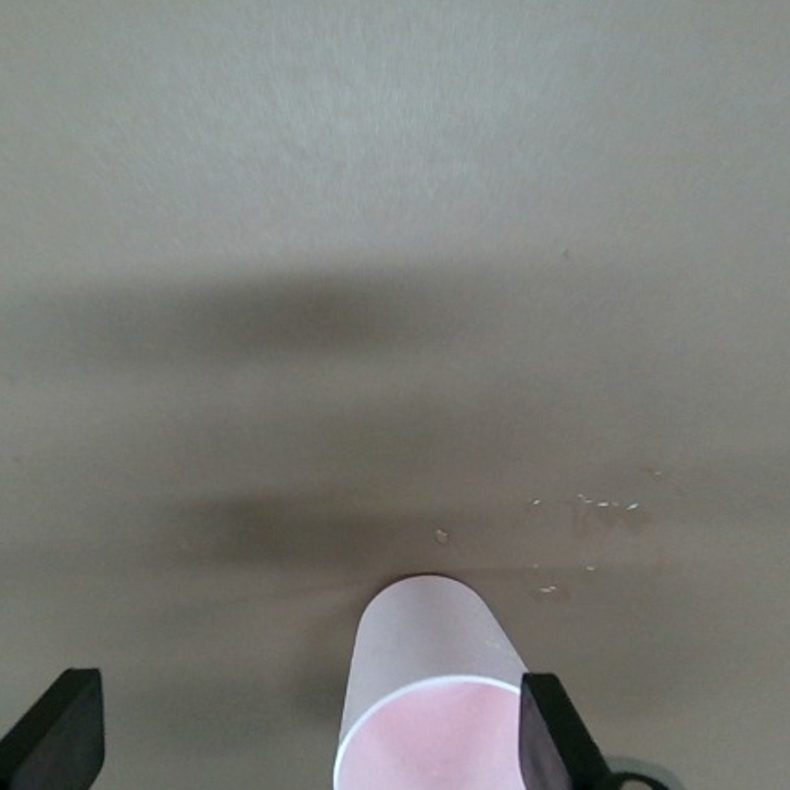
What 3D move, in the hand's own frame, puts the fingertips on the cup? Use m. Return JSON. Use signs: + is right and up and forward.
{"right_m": 0.025, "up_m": -0.078, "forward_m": 0.086}
